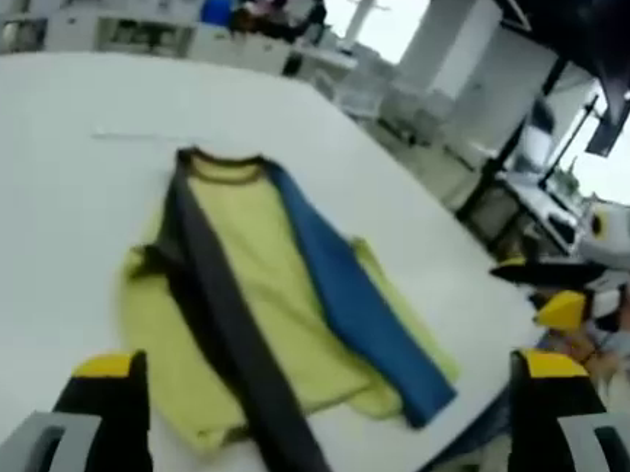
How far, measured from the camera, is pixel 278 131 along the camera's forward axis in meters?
0.664

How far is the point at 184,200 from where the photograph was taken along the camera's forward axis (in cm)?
34.3

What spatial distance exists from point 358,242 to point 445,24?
431.0 centimetres

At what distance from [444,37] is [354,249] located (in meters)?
4.223

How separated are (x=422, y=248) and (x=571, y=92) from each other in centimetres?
456.4

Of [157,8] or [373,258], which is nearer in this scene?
[373,258]

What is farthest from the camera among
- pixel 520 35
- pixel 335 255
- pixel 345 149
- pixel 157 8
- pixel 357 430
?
pixel 520 35

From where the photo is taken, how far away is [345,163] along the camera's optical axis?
0.671 m

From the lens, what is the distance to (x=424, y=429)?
25.8 cm

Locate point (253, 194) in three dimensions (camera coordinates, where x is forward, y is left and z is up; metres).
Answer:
(0.443, 0.089, 0.060)

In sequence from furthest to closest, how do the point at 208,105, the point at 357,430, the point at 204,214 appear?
the point at 208,105
the point at 204,214
the point at 357,430

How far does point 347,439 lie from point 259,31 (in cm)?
267.2

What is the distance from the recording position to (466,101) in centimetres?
421.0

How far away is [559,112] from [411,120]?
2336mm

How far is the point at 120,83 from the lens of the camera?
1.876 feet

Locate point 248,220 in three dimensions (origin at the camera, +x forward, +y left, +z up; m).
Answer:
(0.395, 0.087, 0.020)

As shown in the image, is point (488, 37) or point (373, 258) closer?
point (373, 258)

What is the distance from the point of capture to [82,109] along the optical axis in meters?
0.437

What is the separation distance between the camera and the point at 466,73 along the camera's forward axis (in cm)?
359.0

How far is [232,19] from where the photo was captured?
1.905 m

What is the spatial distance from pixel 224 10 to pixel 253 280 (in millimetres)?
2419

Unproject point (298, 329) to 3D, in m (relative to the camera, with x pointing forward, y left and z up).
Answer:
(0.301, 0.017, -0.094)

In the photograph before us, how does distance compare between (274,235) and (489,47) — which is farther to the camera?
(489,47)
